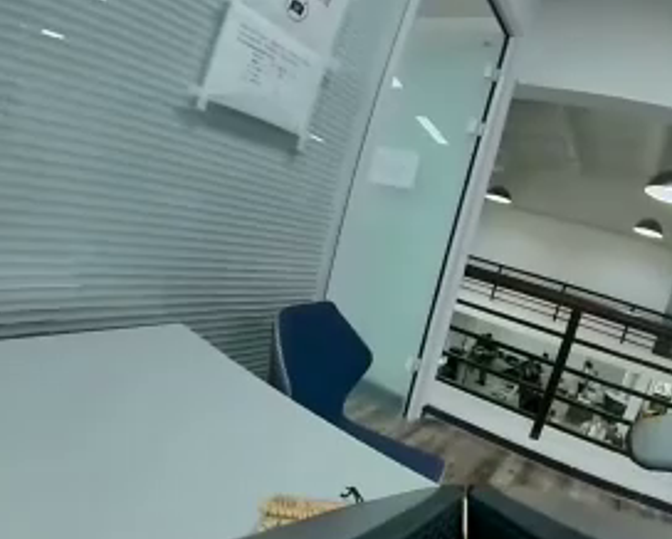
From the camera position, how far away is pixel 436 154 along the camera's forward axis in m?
2.049

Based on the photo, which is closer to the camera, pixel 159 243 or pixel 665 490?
pixel 159 243

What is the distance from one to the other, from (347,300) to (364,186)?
1153 mm

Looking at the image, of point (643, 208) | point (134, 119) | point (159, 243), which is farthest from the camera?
point (643, 208)

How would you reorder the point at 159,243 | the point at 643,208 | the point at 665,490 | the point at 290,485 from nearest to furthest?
the point at 290,485
the point at 159,243
the point at 665,490
the point at 643,208

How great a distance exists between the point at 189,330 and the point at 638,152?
4371mm

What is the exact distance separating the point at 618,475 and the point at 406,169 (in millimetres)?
2244

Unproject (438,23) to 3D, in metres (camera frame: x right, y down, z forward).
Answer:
(0.442, -1.263, 1.697)

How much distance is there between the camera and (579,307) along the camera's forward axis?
5.819 feet

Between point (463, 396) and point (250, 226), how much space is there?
2006 mm

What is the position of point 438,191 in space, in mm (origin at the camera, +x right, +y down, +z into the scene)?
(560, -451, 2053)

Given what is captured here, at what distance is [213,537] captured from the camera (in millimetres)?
330

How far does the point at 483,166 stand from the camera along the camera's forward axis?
6.485 feet

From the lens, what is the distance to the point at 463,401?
2.297 m

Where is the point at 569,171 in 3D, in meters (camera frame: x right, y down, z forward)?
(2.513, -1.169, 3.563)

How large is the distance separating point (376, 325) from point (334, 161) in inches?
49.78

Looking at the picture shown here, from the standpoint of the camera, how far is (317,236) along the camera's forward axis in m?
1.211

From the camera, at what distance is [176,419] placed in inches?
20.62

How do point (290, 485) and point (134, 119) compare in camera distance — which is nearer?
point (290, 485)

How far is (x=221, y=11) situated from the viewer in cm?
77.9

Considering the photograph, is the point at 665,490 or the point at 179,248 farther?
the point at 665,490

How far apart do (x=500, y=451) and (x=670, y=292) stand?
2.836 metres

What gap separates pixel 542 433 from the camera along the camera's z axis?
1.966 meters
